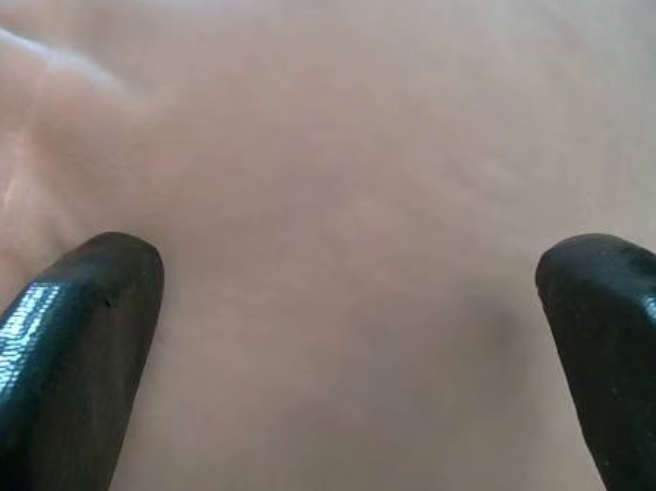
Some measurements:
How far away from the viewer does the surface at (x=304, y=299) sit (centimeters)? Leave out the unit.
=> 10.9
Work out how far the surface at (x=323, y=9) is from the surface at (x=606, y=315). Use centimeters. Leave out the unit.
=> 8.6
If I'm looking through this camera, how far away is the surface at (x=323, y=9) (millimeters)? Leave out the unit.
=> 126
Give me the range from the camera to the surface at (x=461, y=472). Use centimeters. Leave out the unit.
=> 10.1
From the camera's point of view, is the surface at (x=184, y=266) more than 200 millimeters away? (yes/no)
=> No
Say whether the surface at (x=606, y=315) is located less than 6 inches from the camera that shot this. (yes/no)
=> Yes
